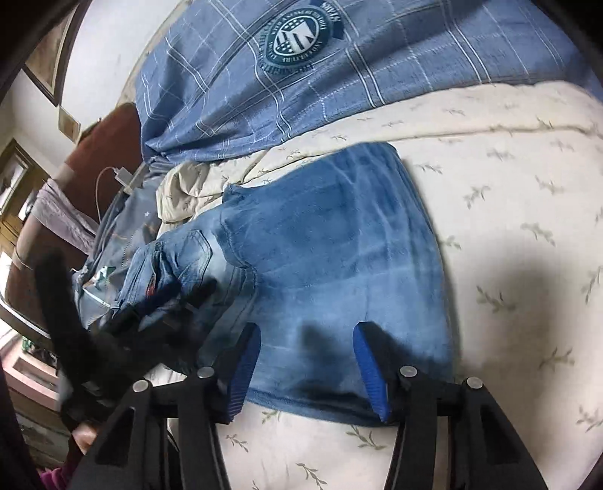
Need depth of the surface at (201,148) from the camera.
It's roughly 42.3 centimetres from the lens.

Is the surface at (337,215) nearer the camera than the surface at (148,205), or is it the reverse?
I'd say the surface at (337,215).

Give me the depth of the surface at (222,124).
Roughly 36.2 centimetres from the viewpoint.

Which one is more in the foreground, the surface at (219,414) or the surface at (447,239)?
The surface at (219,414), by the look of it.

depth from camera for the surface at (120,196)
I'd estimate 51.0 centimetres.

